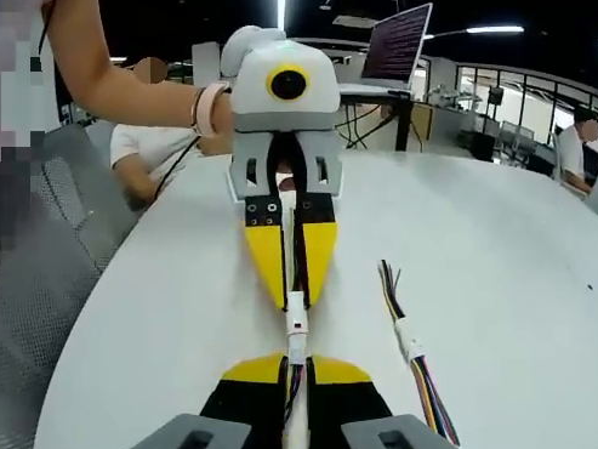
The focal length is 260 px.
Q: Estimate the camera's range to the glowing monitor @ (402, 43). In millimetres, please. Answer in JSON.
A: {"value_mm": 478}
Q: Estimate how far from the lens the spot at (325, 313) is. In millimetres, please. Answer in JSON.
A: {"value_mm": 177}
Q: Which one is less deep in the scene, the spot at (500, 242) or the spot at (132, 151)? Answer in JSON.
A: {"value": "spot at (500, 242)"}
